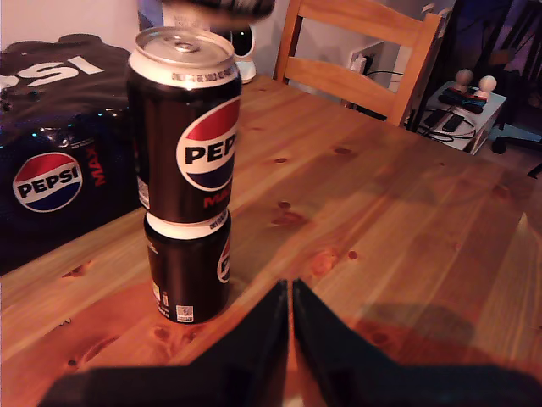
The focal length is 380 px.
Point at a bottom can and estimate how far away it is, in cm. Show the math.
Pixel: (189, 254)
Edge pixels: (150, 269), (228, 265)
Apparent span = sqrt((228 - 150)**2 + (269 - 265)**2) = 78 px
Actual span ~ 6.0 cm
Depth = focal length * actual span / apparent span = 380 * 6.0 / 78 = 29.2 cm
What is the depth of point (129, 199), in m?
0.431
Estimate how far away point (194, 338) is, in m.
0.323
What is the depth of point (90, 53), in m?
0.486
